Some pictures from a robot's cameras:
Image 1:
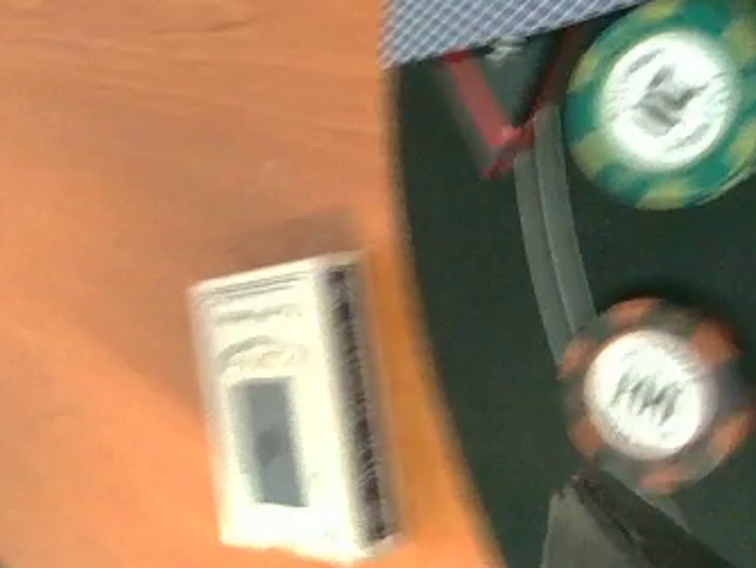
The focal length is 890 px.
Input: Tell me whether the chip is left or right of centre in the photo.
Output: right
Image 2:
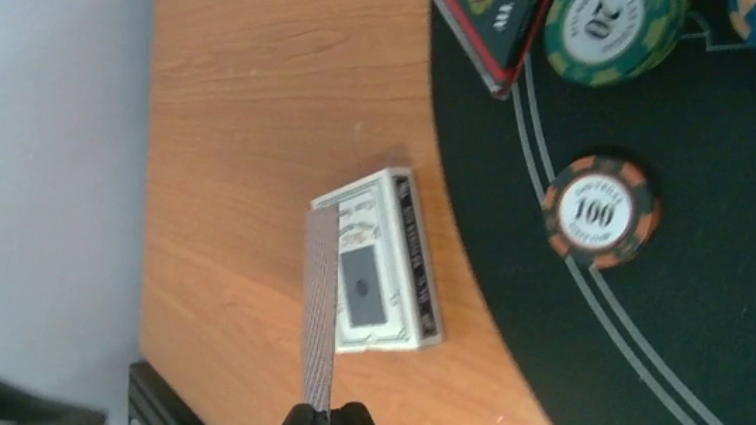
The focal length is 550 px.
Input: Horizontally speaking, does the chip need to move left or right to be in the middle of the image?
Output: left
